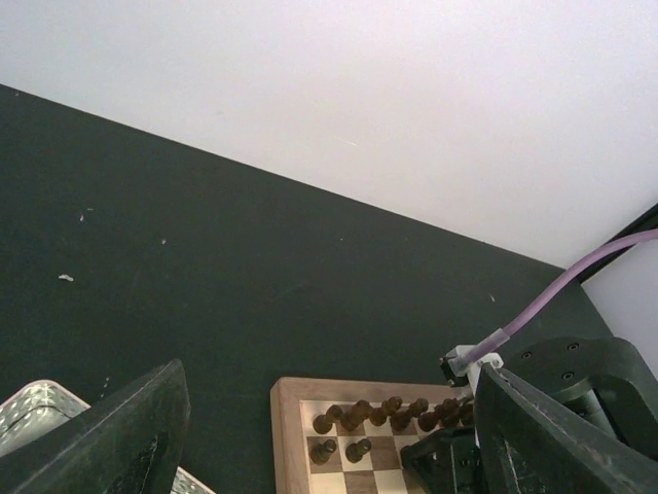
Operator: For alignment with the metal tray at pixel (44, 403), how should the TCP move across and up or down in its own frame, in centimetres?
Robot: Move 20.9cm to the left and 15.3cm down.
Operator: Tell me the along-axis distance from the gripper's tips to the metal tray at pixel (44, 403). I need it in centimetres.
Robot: It's 13.6cm.
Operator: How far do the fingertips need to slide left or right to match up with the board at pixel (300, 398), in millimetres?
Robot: That's 32mm to the left.
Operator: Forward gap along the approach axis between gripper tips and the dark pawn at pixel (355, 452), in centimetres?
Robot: 16.7cm in the pointing direction.
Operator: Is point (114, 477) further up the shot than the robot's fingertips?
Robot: No.
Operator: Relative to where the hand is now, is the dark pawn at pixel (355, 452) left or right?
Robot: Easy: right.
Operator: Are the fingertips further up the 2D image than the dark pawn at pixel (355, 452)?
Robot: Yes.
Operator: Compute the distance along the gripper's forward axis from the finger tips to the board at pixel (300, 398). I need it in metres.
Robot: About 0.204m, forward only.
